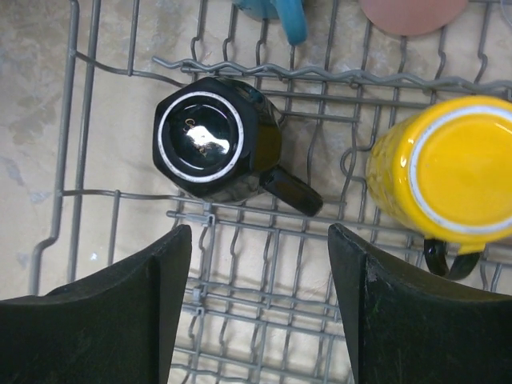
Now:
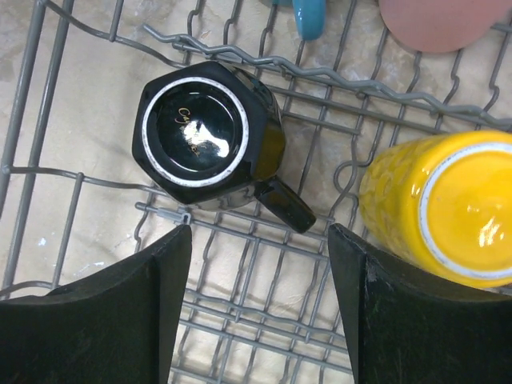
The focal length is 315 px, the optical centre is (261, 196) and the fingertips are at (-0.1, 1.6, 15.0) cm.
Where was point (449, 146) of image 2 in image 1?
[429, 116]
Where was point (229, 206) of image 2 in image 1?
[239, 198]
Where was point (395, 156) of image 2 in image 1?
[389, 135]
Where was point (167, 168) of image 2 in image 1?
[182, 169]
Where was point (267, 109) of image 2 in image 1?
[259, 109]
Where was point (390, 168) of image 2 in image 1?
[385, 146]
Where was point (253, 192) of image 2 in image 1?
[258, 183]
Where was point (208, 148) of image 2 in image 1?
[213, 148]
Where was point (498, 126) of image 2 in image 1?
[480, 91]
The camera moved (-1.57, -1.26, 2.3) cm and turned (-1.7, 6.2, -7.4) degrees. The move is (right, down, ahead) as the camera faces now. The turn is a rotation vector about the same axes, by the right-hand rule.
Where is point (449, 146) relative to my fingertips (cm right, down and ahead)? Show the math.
Same point in image 1: (429, 116)
Lens distortion: small
Corrected for the turn = (429, 116) rotated by (1.7, -6.2, 7.4) degrees = (397, 130)
Disparity in x = 397 − 449 = -52 px
Pixels from centre = 397 − 261 = 136 px
Depth = (focal length × move right − pixels from centre × move ahead) ÷ disparity = (315 × (-1.57) − 136 × 2.3) ÷ (-52) = (-494.55 − 312.8) ÷ (-52) = -807.35 ÷ (-52) = 15.5 cm
Right of the camera ≈ 9.4 cm
Down from the camera ≈ -2.5 cm
From the fingertips = (right, down, depth) − fingertips = (9.4, -2.5, 15.5) − (-0.1, 1.6, 15.0) = (9.5, -4.1, 0.5) cm
Would the fingertips close on that exact spot? no
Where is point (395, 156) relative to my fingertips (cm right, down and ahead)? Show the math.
Same point in image 1: (389, 135)
Lens distortion: small
Corrected for the turn = (389, 135) rotated by (1.7, -6.2, 7.4) degrees = (359, 142)
Disparity in x = 359 − 395 = -36 px
Pixels from centre = 359 − 261 = 98 px
Depth = (focal length × move right − pixels from centre × move ahead) ÷ disparity = (315 × (-1.57) − 98 × 2.3) ÷ (-36) = (-494.55 − 225.4) ÷ (-36) = -719.95 ÷ (-36) = 20.0 cm
Right of the camera = (x − centre x) × depth ÷ focal length = (395 − 261) × 20.0 ÷ 315 = 8.5 cm
Down from the camera = (y − centre y) × depth ÷ focal length = (156 − 196) × 20.0 ÷ 315 = -2.5 cm
From the fingertips = (right, down, depth) − fingertips = (8.5, -2.5, 20.0) − (-0.1, 1.6, 15.0) = (8.6, -4.1, 5.0) cm
Would the fingertips close on that exact spot? no
